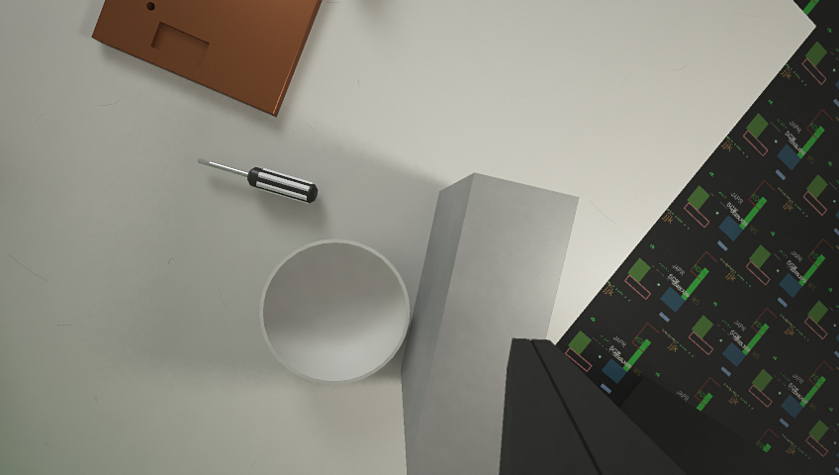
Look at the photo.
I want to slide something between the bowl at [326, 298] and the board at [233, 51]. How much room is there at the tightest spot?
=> 5 in.
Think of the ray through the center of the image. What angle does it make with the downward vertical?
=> 6 deg.
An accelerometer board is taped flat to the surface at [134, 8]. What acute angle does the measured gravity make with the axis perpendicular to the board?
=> 0 deg.
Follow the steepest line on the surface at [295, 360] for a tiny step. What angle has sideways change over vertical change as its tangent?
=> 16 deg.
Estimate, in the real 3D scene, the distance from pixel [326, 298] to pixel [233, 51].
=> 9 in.
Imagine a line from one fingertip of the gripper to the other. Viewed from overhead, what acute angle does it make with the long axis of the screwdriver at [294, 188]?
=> 14 deg.
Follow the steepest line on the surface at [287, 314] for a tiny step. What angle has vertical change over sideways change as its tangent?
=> 48 deg.
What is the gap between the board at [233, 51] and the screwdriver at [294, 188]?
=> 2 in.
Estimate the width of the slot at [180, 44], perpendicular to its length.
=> 1 in.
